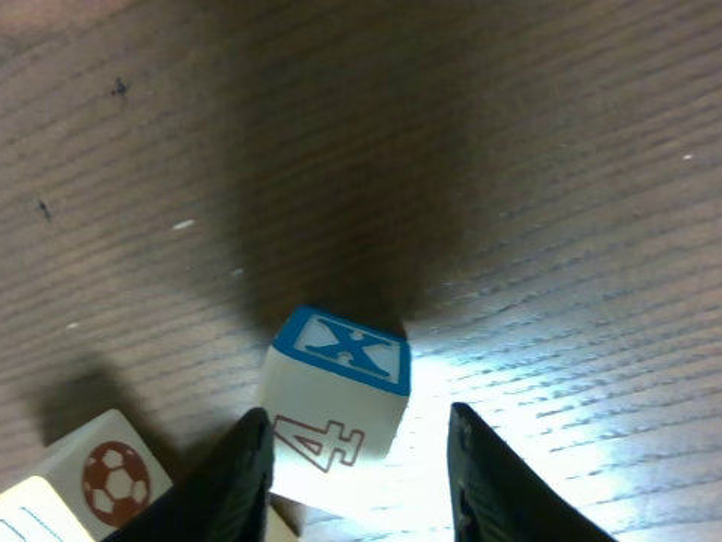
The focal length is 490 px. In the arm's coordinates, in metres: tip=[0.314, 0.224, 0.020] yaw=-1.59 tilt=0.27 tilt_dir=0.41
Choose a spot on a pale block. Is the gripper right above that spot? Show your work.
Pale block: pixel (333, 390)
Going straight down, the gripper lands at: (349, 448)
Offset right in the picture ≈ -0.003 m
Offset up in the picture ≈ 0.012 m
Picture right, in the arm's axes = (cos(yaw), sin(yaw)) = (cos(-1.59), sin(-1.59)) = (-0.019, -1.000)
Picture up, in the arm's axes = (-sin(yaw), cos(yaw)) = (1.000, -0.019)
Move = offset right × picture right + offset up × picture up = -0.003 × (-0.019, -1.000) + 0.012 × (1.000, -0.019) = (0.012, 0.003) m
Goal = tip + move = (0.314, 0.224) + (0.012, 0.003) = (0.326, 0.227) m
Length of the move = √(0.012² + 0.003²) = 0.012 m
Lined up (within 0.02 m)? 0.012 < 0.02, so yes
